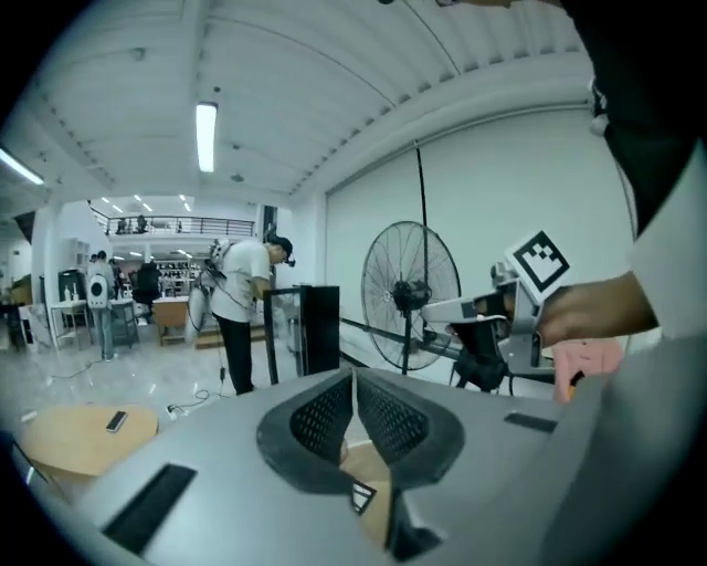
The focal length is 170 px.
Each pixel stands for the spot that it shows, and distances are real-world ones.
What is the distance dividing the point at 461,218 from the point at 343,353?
2.219 meters

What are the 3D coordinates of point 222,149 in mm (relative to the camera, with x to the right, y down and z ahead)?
(-1939, -1997, 1689)

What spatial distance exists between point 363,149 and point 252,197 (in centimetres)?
267.7

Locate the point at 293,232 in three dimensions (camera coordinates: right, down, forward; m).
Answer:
(-1.376, -1.180, 3.640)

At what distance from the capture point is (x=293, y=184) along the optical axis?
307.4cm

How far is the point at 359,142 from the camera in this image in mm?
1806

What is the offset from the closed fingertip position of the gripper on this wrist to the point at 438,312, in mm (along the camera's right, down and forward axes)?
(116, -12, 116)

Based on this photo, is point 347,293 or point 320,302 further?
point 347,293

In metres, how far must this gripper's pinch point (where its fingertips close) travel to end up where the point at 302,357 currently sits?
1.523

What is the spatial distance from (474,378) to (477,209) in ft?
4.492

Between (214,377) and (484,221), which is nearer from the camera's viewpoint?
(484,221)

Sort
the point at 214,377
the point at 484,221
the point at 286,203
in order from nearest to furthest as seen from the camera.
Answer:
the point at 484,221, the point at 214,377, the point at 286,203

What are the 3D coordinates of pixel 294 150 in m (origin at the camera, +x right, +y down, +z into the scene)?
(-0.887, -2.018, 2.059)

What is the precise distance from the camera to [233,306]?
1057 mm

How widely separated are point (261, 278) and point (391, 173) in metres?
1.892

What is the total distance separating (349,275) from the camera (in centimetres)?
251.3

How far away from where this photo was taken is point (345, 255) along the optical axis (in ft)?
8.449

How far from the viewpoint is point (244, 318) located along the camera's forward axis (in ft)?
3.690

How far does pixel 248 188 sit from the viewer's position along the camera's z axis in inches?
117.39

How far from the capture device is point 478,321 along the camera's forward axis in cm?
18.9

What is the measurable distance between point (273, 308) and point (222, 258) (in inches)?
21.97

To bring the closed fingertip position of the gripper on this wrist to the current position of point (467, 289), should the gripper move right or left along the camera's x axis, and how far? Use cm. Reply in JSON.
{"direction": "right", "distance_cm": 98.1}

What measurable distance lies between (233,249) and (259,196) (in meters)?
2.920

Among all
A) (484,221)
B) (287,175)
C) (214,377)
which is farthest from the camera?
(287,175)

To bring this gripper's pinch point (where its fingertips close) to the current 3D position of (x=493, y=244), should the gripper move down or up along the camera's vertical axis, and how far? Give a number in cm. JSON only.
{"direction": "up", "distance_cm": 36.6}

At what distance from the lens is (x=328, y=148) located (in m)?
2.080

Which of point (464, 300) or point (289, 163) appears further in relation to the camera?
point (289, 163)
